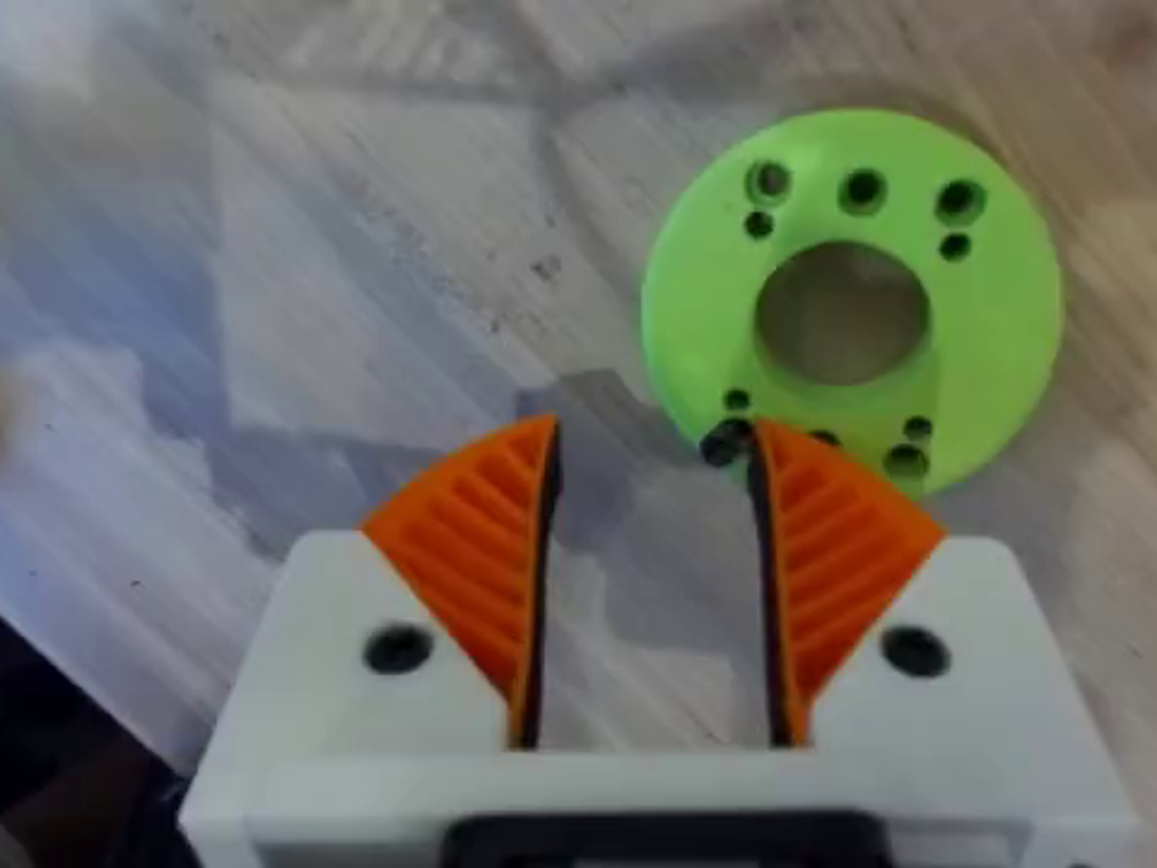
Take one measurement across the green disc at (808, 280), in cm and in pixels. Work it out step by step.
Actual span ~ 8.7 cm
Edge pixels: (655, 245), (1059, 339)
Span in the image = sqrt((1059 - 655)**2 + (339 - 245)**2) = 415 px
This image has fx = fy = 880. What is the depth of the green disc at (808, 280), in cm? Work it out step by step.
Distance from the camera = focal length * actual span / span in the image = 880 * 8.7 / 415 = 18.4 cm
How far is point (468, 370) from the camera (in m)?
0.236
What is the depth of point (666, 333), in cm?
20.0
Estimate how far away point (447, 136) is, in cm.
21.6
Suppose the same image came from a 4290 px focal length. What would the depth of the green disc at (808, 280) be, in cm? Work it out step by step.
Distance from the camera = focal length * actual span / span in the image = 4290 * 8.7 / 415 = 89.9 cm
